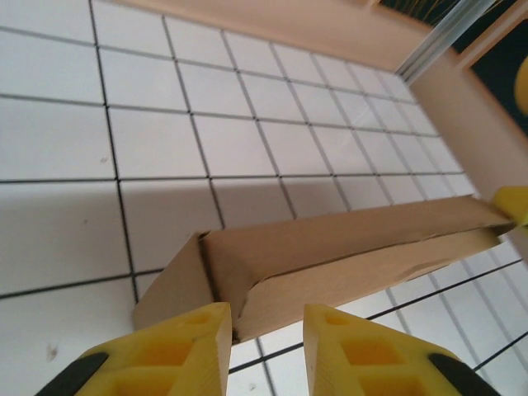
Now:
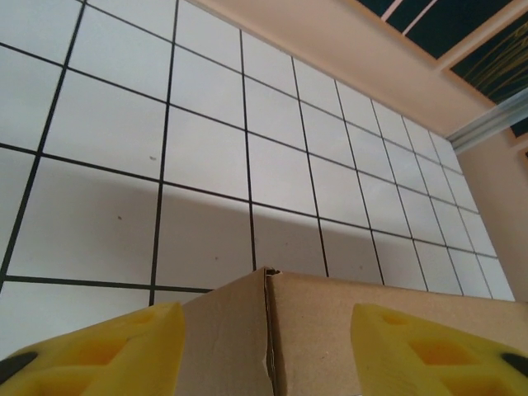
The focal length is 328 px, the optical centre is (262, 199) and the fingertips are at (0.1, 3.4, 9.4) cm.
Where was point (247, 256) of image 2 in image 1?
[216, 226]
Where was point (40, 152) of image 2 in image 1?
out of view
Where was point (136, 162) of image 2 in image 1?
[88, 167]
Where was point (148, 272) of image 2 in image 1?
[126, 263]
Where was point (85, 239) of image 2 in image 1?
[57, 248]
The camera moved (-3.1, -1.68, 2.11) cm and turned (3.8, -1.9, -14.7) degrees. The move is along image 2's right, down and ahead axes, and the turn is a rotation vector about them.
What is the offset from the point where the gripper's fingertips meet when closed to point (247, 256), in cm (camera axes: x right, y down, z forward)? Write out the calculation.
Same point in image 1: (216, 226)
Lens distortion: small
Without the rotation = (216, 226) rotated by (-3.8, 1.9, 14.7) degrees = (219, 236)
Disparity in x = 219 - 247 = -28 px
Pixels from centre = 219 - 262 = -43 px
Depth = (focal length · move right - pixels from centre · move ahead) / disparity = (328 · (-3.1) - (-43) · 2.11) / (-28) = (-1016.8 - (-90.73)) / (-28) = -926.07 / (-28) = 33.1 cm
Right of the camera = (x - centre x) · depth / focal length = (247 - 262) · 33.1 / 328 = -1.5 cm
Down from the camera = (y - centre y) · depth / focal length = (256 - 199) · 33.1 / 328 = 5.8 cm
From the fingertips = (right, down, depth) - fingertips = (-1.5, 5.8, 33.1) - (0.1, 3.4, 9.4) = (-1.6, 2.4, 23.7) cm
Between the fingers? no
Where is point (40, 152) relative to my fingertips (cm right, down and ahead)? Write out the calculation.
Same point in image 1: out of view, so can't triangulate
Depth by eye ≈ 26.2 cm
Right of the camera ≈ -18.0 cm
Down from the camera ≈ -3.9 cm
From the fingertips = (right, down, depth) - fingertips = (-18.0, -3.9, 26.2) - (0.1, 3.4, 9.4) = (-18.1, -7.3, 16.8) cm
Between the fingers? no
